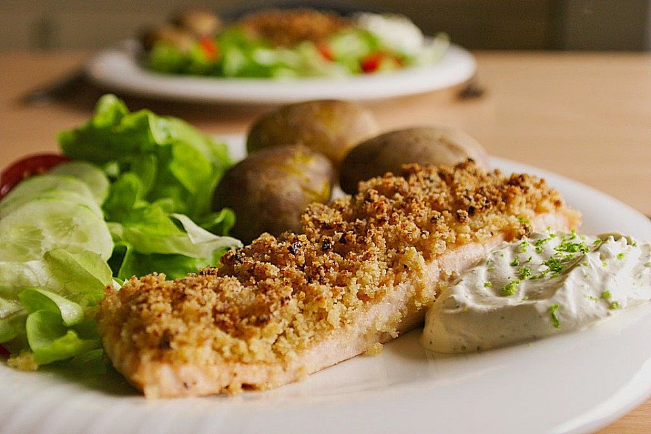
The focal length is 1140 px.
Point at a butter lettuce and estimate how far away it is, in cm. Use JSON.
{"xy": [151, 153], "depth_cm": 50.7}
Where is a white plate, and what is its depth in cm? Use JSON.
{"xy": [268, 89], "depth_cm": 66.4}
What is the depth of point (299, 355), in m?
0.361
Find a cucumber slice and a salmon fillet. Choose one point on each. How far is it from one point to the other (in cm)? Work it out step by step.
Cucumber slice: pixel (85, 176), depth ≈ 48.4 cm
Salmon fillet: pixel (319, 283), depth ≈ 37.5 cm
Difference across the image ≈ 10.7 cm
Depth difference = 48.4 - 37.5 = 10.9 cm
Distance = √(difference across the image² + depth difference²) = √(10.7² + 10.9²) = 15.3 cm
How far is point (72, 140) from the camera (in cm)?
51.8
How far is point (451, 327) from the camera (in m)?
0.370
